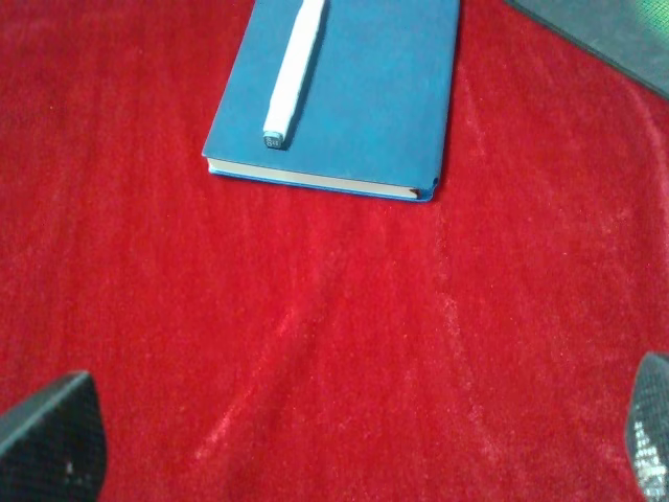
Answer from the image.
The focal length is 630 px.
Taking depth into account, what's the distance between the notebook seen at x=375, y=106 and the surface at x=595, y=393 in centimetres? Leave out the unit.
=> 23.2
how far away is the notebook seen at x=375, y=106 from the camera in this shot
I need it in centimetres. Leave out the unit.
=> 44.5
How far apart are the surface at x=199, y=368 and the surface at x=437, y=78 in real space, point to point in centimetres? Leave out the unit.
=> 26.1
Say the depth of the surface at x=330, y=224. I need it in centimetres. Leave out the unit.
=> 41.4
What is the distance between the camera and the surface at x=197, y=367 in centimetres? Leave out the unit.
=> 36.5
